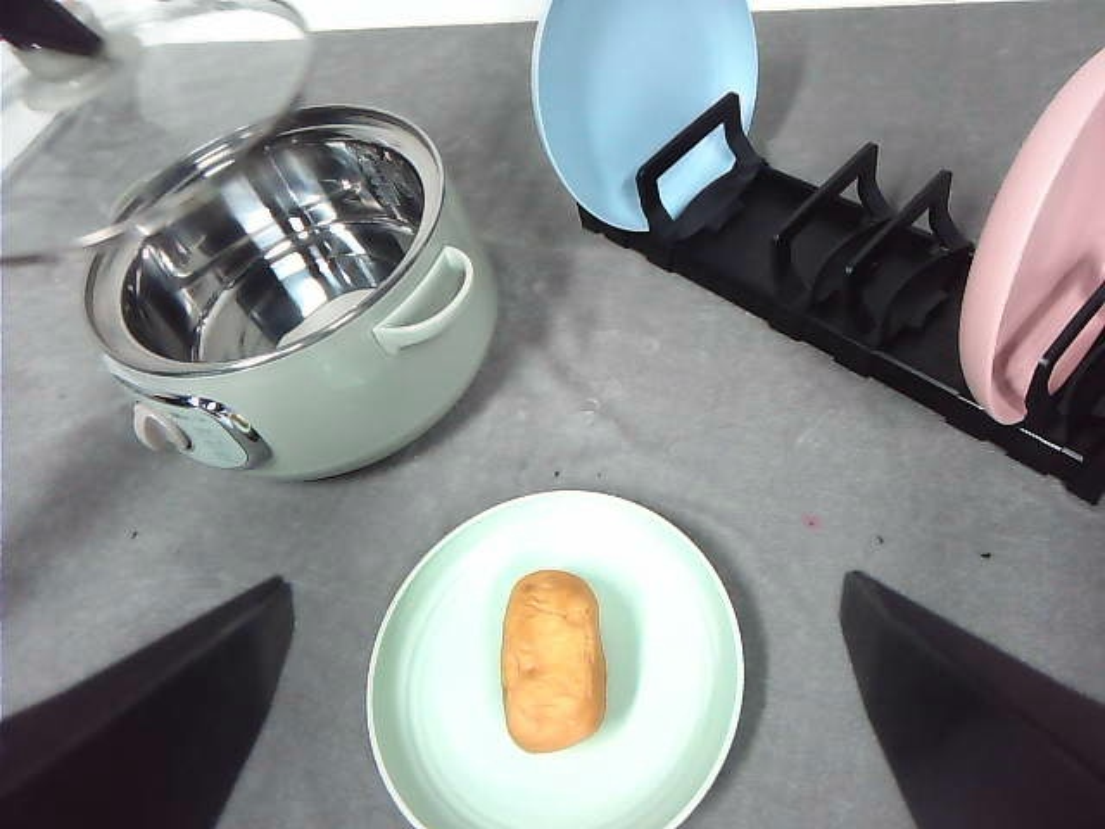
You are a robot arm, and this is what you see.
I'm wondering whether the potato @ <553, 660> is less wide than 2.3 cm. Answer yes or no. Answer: no
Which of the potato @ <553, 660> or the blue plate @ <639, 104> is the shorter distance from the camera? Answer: potato
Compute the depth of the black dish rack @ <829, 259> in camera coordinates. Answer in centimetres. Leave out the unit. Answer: 52.6
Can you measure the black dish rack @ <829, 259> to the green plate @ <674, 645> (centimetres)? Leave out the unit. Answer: 27.8
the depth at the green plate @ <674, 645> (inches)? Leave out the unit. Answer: 16.4
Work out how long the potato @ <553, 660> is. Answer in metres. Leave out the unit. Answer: 0.088
